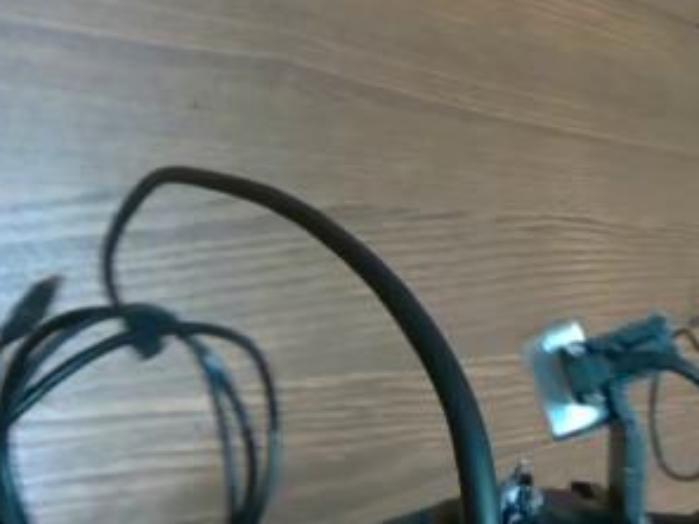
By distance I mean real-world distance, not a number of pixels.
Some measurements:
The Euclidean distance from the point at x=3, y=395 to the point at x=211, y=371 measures 10.8cm.
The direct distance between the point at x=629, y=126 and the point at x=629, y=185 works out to 6.7cm.
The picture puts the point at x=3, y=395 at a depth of 42.4cm.
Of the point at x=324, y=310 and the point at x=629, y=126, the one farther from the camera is the point at x=629, y=126.
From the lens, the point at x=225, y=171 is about 51.4cm away.
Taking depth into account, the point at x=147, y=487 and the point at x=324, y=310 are 15.4cm apart.
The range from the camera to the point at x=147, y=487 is 45.1cm.
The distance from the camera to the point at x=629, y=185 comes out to 74.5cm.
